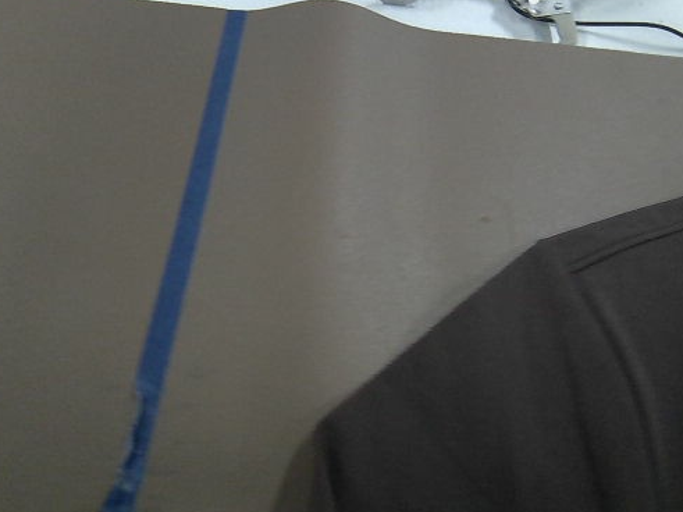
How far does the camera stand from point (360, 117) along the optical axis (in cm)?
29.6

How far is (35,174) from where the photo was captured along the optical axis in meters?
0.26

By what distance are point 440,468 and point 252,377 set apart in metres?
0.07

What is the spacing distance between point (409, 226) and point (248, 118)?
8.9 centimetres

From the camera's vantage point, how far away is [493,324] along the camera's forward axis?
24.6cm

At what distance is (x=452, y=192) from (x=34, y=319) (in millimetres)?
172

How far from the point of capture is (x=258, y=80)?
0.30 m

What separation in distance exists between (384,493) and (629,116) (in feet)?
0.71

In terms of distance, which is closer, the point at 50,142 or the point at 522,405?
the point at 522,405

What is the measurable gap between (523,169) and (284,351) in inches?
5.43

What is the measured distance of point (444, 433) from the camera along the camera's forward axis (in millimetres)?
223

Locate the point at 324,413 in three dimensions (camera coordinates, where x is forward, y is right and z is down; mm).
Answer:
(223, -6, 54)

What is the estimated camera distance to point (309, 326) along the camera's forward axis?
0.24 m

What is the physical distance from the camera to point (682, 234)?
0.914ft

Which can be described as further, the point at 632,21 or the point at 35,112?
the point at 632,21

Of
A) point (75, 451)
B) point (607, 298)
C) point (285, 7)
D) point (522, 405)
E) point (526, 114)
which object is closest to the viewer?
point (75, 451)

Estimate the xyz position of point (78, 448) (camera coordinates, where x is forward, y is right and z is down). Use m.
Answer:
(0.209, -0.084, 0.062)

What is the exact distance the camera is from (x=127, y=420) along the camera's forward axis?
0.21m

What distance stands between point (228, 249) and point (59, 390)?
0.08 metres

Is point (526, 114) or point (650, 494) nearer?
point (650, 494)

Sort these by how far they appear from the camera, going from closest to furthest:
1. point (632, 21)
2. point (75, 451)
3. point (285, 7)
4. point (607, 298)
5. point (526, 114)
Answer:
point (75, 451)
point (607, 298)
point (526, 114)
point (285, 7)
point (632, 21)

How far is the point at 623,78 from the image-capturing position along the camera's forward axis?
0.33m

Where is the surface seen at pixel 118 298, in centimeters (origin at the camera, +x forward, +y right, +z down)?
(23.8, -8.2, 1.6)
